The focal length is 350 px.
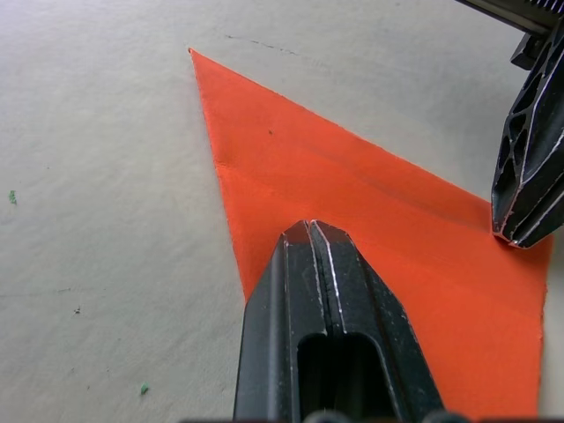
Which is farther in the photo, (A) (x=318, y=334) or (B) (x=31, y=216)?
(B) (x=31, y=216)

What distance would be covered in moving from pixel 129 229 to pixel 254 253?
3.5 cm

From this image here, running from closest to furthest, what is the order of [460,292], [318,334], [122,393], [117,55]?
[318,334]
[122,393]
[460,292]
[117,55]

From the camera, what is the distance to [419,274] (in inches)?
4.11

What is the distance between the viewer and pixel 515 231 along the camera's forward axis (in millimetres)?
111

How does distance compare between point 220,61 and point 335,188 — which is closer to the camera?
point 335,188

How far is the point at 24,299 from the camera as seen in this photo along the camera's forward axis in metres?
0.084

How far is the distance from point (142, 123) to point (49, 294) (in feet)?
0.194

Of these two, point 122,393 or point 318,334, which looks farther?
point 122,393

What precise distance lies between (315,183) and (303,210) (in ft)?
0.037

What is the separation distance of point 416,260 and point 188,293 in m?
0.068

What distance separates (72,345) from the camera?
8.1 cm

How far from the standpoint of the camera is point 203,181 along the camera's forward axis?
0.351 ft

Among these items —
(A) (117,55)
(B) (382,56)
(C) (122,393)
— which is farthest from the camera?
(B) (382,56)

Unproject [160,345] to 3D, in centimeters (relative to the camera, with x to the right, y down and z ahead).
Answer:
(-2.9, 3.3, 8.4)

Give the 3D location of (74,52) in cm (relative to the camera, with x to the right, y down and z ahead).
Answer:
(-7.8, -5.9, 12.9)

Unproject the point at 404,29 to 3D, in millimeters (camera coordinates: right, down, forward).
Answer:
(63, -93, 178)

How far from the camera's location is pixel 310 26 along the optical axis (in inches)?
6.40

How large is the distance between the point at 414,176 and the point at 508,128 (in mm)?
34

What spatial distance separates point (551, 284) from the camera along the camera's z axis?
0.112 m

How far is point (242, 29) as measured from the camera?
5.99 inches

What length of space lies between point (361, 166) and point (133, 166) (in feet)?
0.244

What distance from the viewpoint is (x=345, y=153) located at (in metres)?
0.122
